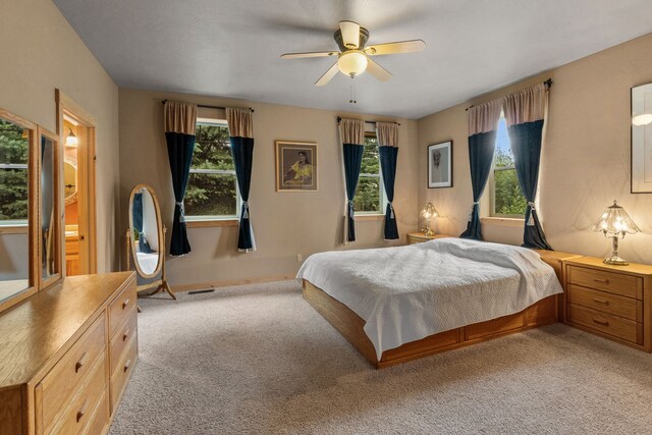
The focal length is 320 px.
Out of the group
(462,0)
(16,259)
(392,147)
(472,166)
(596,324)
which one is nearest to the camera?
(16,259)

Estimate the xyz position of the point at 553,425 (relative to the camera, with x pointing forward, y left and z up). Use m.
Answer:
(1.74, -1.26, -1.15)

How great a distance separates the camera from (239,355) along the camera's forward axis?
8.38 ft

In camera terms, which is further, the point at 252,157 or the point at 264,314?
the point at 252,157

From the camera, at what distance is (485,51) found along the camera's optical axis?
3.12m

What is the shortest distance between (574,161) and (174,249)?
4790 mm

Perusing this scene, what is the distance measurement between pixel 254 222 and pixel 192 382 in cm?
266

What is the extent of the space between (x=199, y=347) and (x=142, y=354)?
435mm

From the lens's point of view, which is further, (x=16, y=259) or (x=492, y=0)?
(x=492, y=0)

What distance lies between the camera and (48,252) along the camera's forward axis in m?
2.05

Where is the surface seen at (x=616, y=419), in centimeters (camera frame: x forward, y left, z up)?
(178, -164, -114)

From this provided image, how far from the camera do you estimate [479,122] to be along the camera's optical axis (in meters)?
4.37

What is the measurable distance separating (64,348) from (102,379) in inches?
23.3

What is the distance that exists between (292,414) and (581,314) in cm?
283

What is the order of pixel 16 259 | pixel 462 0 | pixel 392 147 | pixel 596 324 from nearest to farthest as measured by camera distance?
1. pixel 16 259
2. pixel 462 0
3. pixel 596 324
4. pixel 392 147

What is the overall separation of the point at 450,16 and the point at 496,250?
2.22 m

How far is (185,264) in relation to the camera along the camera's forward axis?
170 inches

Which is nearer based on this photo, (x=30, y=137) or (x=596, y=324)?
(x=30, y=137)

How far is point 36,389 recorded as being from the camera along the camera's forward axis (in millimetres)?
1021

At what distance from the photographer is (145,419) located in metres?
1.82

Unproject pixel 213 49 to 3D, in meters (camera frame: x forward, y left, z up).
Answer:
(3.01, 1.07, 1.61)

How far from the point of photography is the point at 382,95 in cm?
433

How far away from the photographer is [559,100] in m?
3.48
